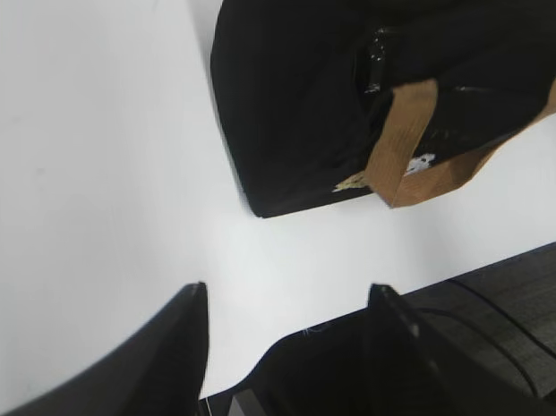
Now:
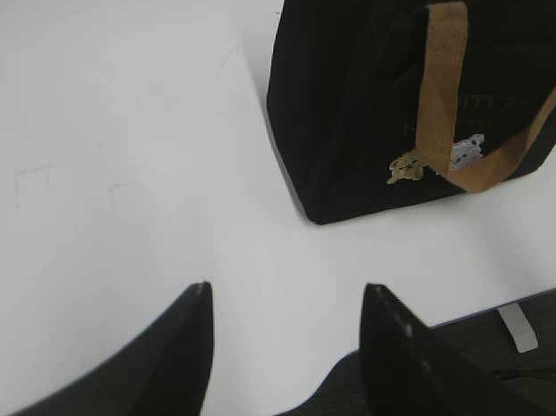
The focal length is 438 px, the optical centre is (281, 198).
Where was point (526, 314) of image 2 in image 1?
hidden
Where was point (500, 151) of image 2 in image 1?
[449, 164]
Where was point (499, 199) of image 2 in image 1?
hidden
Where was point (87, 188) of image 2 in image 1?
[5, 171]
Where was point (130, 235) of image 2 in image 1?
[62, 228]
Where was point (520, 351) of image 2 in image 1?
hidden
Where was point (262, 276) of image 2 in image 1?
[205, 269]
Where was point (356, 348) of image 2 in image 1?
[292, 336]
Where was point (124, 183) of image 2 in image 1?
[47, 164]
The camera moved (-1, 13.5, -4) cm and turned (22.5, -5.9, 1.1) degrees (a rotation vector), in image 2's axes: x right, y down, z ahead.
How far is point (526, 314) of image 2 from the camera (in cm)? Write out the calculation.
Same point in image 1: hidden, so can't triangulate
Depth by eye ≈ 110.9 cm
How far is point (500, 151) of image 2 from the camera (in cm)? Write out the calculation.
Same point in image 1: (449, 164)
Lens distortion: small
Corrected for the turn = (449, 164) rotated by (-22.5, 5.9, -1.1) degrees = (514, 340)
Disparity in y = 340 − 151 = 189 px
Pixels from centre = 340 − 198 = 142 px
Depth = (focal length × move down − pixels from centre × move ahead) ÷ disparity = (438 × 13.5 − 142 × (-4)) ÷ 189 = (5913 − (-568)) ÷ 189 = 6481 ÷ 189 = 34.3 cm
